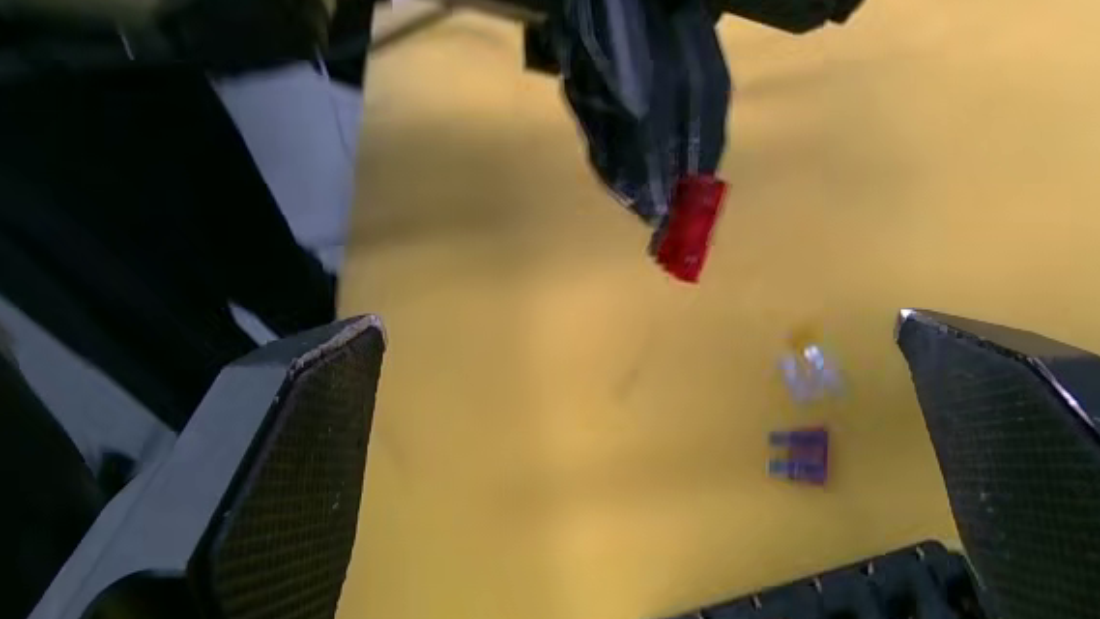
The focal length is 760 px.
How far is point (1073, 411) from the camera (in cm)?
6.9
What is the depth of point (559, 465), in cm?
26.5
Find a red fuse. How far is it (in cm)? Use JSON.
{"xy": [685, 236], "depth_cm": 13.6}
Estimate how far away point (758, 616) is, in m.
0.198
